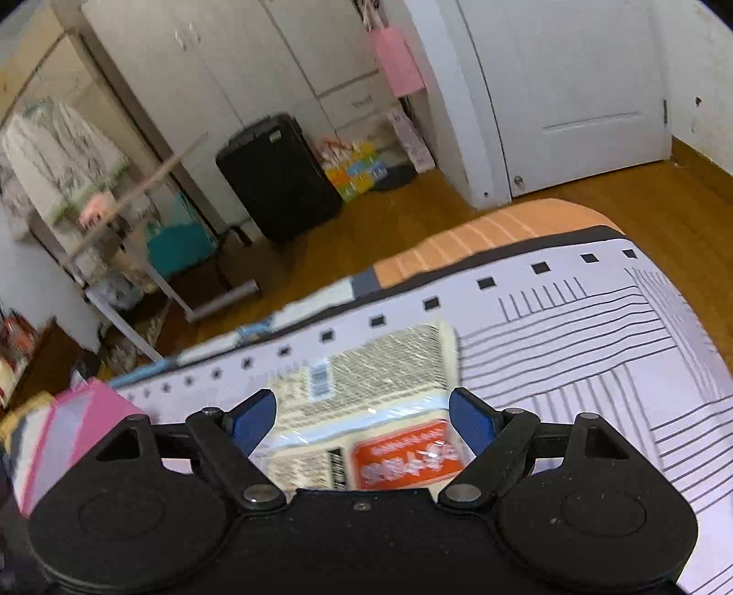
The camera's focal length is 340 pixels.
Prompt: Does the spot at pixel 151,156 appear deeper in the image than the spot at pixel 226,467?
[A] No [B] Yes
Response: B

Prompt: Work out which of the spot at pixel 428,182 and the spot at pixel 495,391 is closer to the camera.
[A] the spot at pixel 495,391 [B] the spot at pixel 428,182
Response: A

Prompt: Which lies at a shorter distance from the camera: the spot at pixel 266,529 or the spot at pixel 396,191?
[A] the spot at pixel 396,191 [B] the spot at pixel 266,529
Response: B

